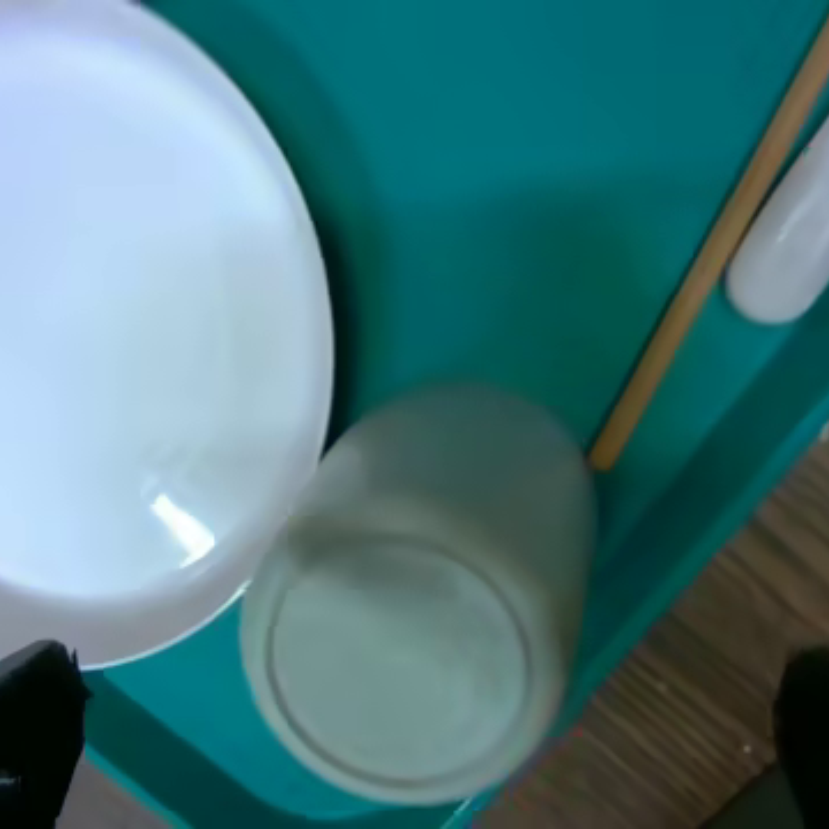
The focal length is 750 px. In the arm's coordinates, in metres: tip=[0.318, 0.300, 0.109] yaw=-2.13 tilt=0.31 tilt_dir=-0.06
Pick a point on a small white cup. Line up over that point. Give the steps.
Small white cup: at (413, 609)
Where the gripper would land: (453, 603)
Offset right in the image ≈ -0.007 m
Offset up in the image ≈ -0.001 m
Image right, in the arm's axes = (cos(yaw), sin(yaw)) = (cos(-2.13), sin(-2.13)) = (-0.531, -0.848)
Image up, in the arm's axes = (-sin(yaw), cos(yaw)) = (0.848, -0.531)
Move = offset right * image right + offset up * image up = -0.007 * (-0.531, -0.848) + (-0.001) * (0.848, -0.531) = (0.003, 0.006) m
New position = tip + move = (0.318, 0.300) + (0.003, 0.006) = (0.321, 0.306) m
Distance to move = sqrt(0.003^2 + 0.006^2) = 0.007 m
Lined up to begin with (within 0.02 m)? 0.007 < 0.02, so yes
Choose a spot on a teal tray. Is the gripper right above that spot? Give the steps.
Teal tray: at (574, 185)
Where the gripper would land: (453, 603)
Offset right in the image ≈ 0.019 m
Offset up in the image ≈ 0.077 m
Image right, in the arm's axes = (cos(yaw), sin(yaw)) = (cos(-2.13), sin(-2.13)) = (-0.531, -0.848)
Image up, in the arm's axes = (-sin(yaw), cos(yaw)) = (0.848, -0.531)
Move = offset right * image right + offset up * image up = 0.019 * (-0.531, -0.848) + 0.077 * (0.848, -0.531) = (0.055, -0.057) m
New position = tip + move = (0.318, 0.300) + (0.055, -0.057) = (0.373, 0.243) m
Distance to move = sqrt(0.055^2 + (-0.057)^2) = 0.079 m
Lined up (within 0.02 m)? 0.079 >= 0.02, so no
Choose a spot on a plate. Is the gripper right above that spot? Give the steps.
Plate: at (21, 323)
Where the gripper would land: (453, 603)
Offset right in the image ≈ -0.141 m
Offset up in the image ≈ 0.040 m
Image right, in the arm's axes = (cos(yaw), sin(yaw)) = (cos(-2.13), sin(-2.13)) = (-0.531, -0.848)
Image up, in the arm's axes = (-sin(yaw), cos(yaw)) = (0.848, -0.531)
Move = offset right * image right + offset up * image up = -0.141 * (-0.531, -0.848) + 0.040 * (0.848, -0.531) = (0.109, 0.098) m
New position = tip + move = (0.318, 0.300) + (0.109, 0.098) = (0.427, 0.398) m
Distance to move = sqrt(0.109^2 + 0.098^2) = 0.147 m
Lined up (within 0.02 m)? 0.147 >= 0.02, so no
